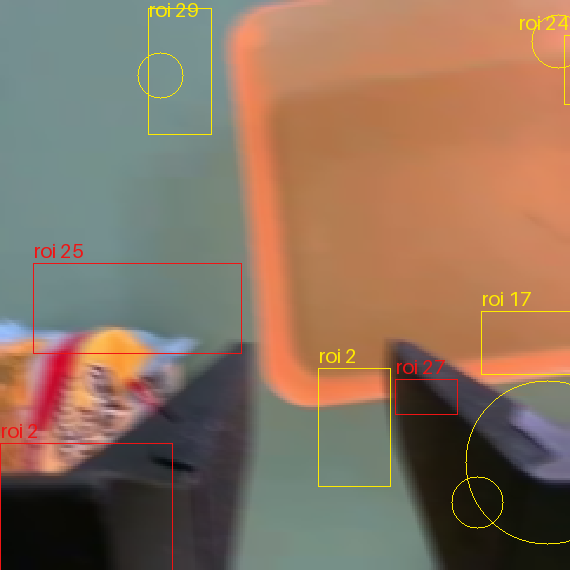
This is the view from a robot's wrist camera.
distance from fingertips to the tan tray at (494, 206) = 0.219 metres.
